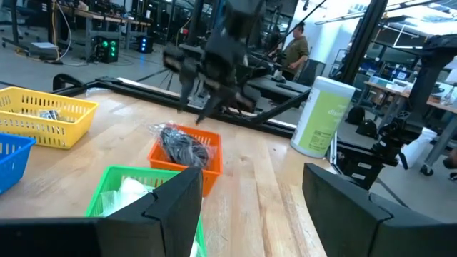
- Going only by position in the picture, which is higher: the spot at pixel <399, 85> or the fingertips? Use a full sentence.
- The spot at pixel <399, 85> is higher in the picture.
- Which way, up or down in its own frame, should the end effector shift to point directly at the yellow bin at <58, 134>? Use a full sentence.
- In the gripper frame, pointing straight at the yellow bin at <58, 134> requires the gripper to move down.
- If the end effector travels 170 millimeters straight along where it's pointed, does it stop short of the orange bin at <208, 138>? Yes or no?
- Yes
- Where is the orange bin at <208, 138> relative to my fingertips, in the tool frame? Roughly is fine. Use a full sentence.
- The TCP reaches the orange bin at <208, 138> after a tool-frame translation of 55 millimeters to the left, 120 millimeters down and 340 millimeters forward.
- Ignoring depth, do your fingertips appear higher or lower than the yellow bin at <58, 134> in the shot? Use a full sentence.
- In the shot, the fingertips appear lower than the yellow bin at <58, 134>.
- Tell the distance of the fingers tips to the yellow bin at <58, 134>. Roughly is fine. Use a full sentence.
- Distance from the claw tips to the yellow bin at <58, 134> is estimated at 394 millimeters.
